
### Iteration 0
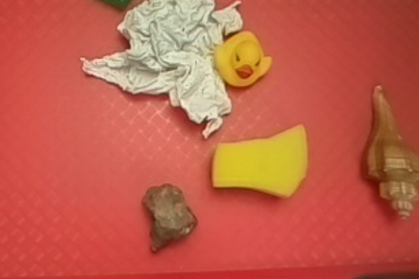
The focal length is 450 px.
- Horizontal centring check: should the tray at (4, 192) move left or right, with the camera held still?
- right
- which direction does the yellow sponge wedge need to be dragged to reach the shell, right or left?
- right

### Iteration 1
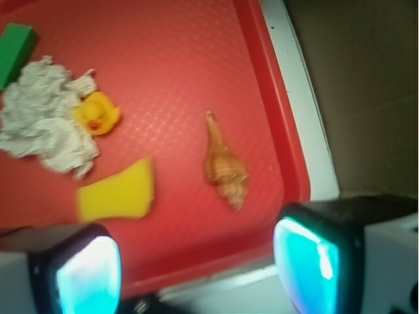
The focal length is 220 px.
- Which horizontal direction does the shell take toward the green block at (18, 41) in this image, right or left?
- left
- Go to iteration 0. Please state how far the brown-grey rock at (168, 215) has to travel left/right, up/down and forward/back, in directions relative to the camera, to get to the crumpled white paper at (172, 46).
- 0.3 centimetres to the right, 11.1 centimetres up and 1.5 centimetres forward
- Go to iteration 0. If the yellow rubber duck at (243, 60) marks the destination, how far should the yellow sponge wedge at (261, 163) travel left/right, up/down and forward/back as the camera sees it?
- 1.1 centimetres to the left, 6.8 centimetres up and 0.4 centimetres forward
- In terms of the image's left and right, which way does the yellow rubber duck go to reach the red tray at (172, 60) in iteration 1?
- right
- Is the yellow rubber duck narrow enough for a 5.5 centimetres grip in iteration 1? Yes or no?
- yes
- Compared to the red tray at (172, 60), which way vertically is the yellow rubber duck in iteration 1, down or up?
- down
